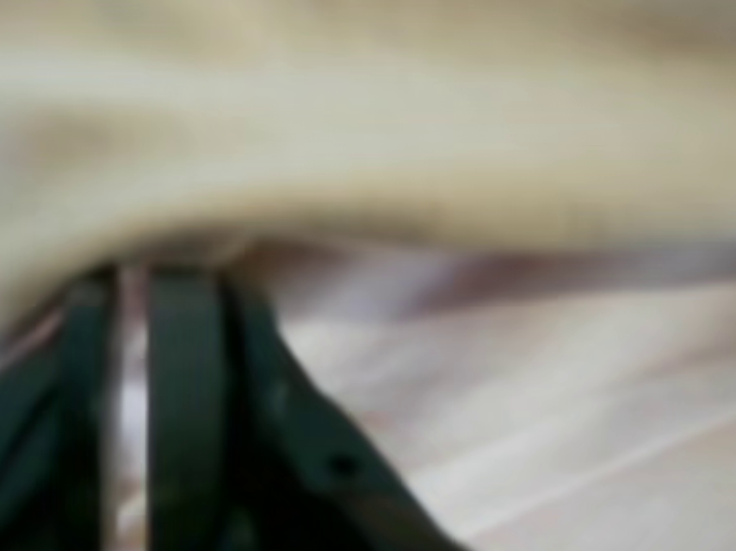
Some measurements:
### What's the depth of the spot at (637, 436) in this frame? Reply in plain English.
The depth is 12.4 cm.

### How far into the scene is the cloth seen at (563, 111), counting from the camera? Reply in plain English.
Depth: 12.0 cm.

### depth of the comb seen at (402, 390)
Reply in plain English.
I can't spot any comb.

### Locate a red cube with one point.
There isn't a red cube in this view.

